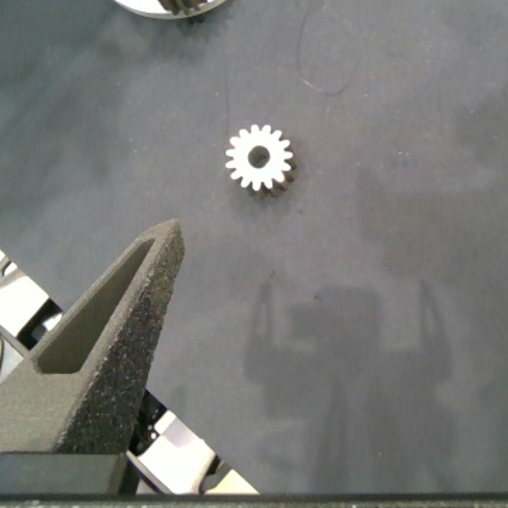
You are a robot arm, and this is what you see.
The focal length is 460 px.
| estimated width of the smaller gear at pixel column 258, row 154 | 38 mm. |
